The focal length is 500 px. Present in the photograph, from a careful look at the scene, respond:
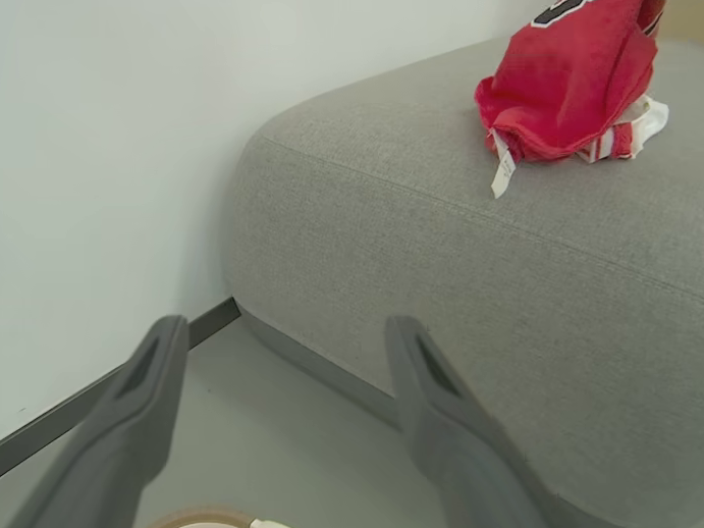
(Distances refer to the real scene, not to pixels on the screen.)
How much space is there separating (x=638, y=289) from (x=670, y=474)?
15.3cm

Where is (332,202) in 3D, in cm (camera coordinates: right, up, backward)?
(-1.9, 6.1, -49.4)

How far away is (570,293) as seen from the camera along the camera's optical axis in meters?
0.405

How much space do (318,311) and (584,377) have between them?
10.24 inches

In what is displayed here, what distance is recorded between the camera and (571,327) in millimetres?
408

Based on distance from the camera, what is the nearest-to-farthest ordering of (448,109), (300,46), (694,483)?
1. (694,483)
2. (448,109)
3. (300,46)

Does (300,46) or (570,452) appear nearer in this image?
(570,452)

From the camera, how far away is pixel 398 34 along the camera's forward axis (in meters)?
0.814

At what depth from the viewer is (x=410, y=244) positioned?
460 mm

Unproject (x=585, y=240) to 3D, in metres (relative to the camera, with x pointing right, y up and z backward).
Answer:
(0.178, 0.019, -0.405)

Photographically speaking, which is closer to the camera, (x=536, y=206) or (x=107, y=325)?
(x=536, y=206)

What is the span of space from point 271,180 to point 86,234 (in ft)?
0.662

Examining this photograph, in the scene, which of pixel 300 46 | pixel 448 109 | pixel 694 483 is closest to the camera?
pixel 694 483

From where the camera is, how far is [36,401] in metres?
0.526

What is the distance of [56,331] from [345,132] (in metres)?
0.378

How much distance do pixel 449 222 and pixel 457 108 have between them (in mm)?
162

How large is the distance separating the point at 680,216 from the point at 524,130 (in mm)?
133

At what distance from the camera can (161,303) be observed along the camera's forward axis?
0.628 m

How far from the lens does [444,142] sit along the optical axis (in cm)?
48.5

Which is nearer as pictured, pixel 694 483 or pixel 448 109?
pixel 694 483

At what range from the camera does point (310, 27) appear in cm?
63.9

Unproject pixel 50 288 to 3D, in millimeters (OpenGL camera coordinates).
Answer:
(-309, -26, -483)

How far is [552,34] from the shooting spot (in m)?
0.414
